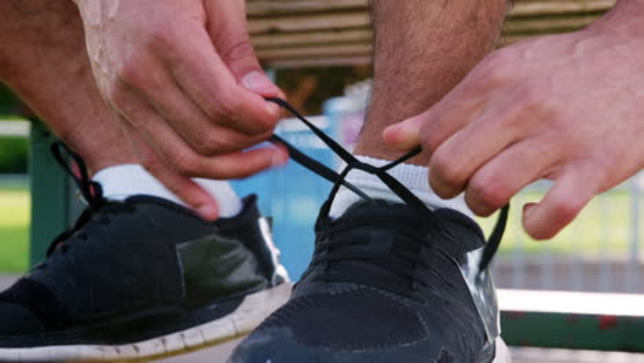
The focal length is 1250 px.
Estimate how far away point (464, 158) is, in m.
0.511
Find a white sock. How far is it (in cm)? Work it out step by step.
Pixel: (152, 186)
Edges: (94, 176), (241, 201)
Apparent size = √((241 − 94)² + (201 − 176)²) = 149 px
Physical size ≈ 9.1 cm
Distance = focal length × physical size / apparent size = 1250 × 9.1 / 149 = 76.3 cm
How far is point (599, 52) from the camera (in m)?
0.534
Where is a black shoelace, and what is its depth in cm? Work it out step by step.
Pixel: (383, 178)
Edges: (267, 98), (498, 244)
Apparent size = √((498 − 267)² + (244 − 98)²) = 273 px
Physical size ≈ 13.0 cm
Distance = focal length × physical size / apparent size = 1250 × 13.0 / 273 = 59.5 cm
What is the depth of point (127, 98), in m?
0.580
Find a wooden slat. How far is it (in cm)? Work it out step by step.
Pixel: (310, 22)
Edges: (248, 26), (369, 18)
Apparent size = √((369 − 248)² + (26 − 18)²) = 121 px
Physical size ≈ 10.6 cm
Distance = focal length × physical size / apparent size = 1250 × 10.6 / 121 = 109.5 cm
